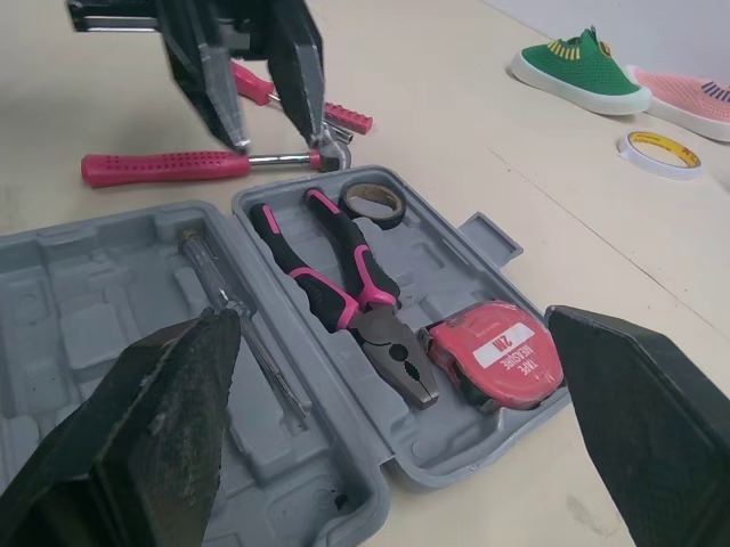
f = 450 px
Has the spot at (340,121) got more than 200 mm of space between it and the camera? Yes or no?
Yes
Identify the one closer to the camera: the spot at (373,209) or the spot at (545,205).
The spot at (373,209)
what is distance between the spot at (286,154) and the spot at (545,205)
A rough figure will do.
Approximately 215 mm
For the log: distance between the spot at (340,121) and the spot at (373,209)? A rough figure will do.
Approximately 135 mm
Quick one: the spot at (96,353) or the spot at (286,154), which is farther out from the camera?
The spot at (286,154)
Under 300 mm from the camera, the spot at (272,429)? Yes or no?
Yes
the depth at the spot at (251,443)? A rough figure will do.
Approximately 172 mm
